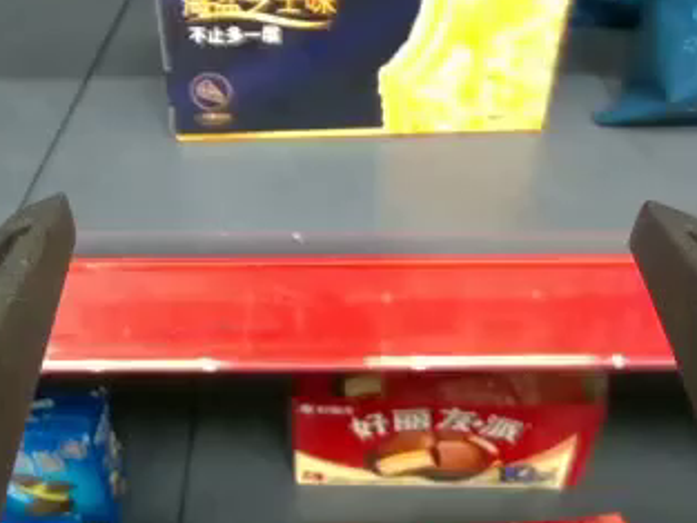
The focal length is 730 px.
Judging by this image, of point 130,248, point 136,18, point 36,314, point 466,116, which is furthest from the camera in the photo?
point 136,18

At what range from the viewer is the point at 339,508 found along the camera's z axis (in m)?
0.625

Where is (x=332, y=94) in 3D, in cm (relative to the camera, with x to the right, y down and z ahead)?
(-0.7, -7.0, 30.3)

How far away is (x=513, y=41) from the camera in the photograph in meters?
0.296

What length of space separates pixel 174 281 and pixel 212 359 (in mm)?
31

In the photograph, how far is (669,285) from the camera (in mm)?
114

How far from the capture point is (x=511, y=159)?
30.4 cm

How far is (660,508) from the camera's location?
643 mm

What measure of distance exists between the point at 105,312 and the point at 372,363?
9.7 centimetres

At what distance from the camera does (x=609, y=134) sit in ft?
1.054

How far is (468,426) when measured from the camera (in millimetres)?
606

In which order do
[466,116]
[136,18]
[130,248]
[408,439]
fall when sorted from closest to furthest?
[130,248] → [466,116] → [136,18] → [408,439]

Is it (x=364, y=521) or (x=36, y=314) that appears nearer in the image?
(x=36, y=314)

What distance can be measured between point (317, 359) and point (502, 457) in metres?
0.412

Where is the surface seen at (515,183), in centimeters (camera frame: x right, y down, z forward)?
(6.5, -3.1, 29.0)

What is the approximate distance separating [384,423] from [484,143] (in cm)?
34.4

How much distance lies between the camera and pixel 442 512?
0.628 meters

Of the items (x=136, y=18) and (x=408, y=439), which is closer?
(x=136, y=18)

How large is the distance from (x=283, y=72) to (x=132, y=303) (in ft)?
0.367

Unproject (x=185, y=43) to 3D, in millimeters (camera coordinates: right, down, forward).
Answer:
(-63, -85, 277)

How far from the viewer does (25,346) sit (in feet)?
0.319

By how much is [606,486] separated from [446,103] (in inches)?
18.53

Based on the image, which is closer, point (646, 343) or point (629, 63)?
point (646, 343)
